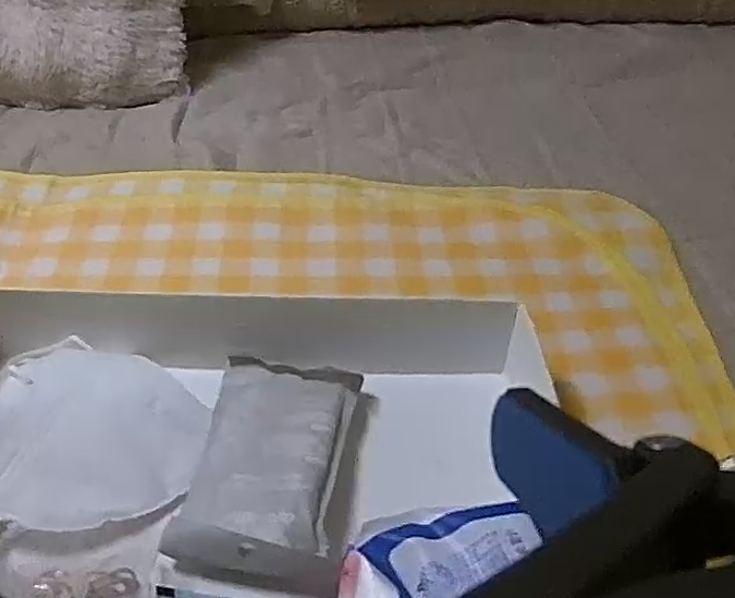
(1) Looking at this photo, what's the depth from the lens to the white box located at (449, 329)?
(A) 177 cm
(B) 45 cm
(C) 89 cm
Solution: (B)
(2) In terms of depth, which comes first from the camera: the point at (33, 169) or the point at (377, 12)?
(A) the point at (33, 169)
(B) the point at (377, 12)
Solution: (A)
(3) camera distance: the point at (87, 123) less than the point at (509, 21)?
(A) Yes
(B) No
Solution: (A)
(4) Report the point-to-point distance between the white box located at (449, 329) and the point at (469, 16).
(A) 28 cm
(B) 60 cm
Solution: (B)
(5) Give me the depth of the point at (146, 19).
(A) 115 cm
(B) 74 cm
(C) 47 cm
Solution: (B)
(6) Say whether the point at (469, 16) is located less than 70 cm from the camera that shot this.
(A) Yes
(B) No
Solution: (B)
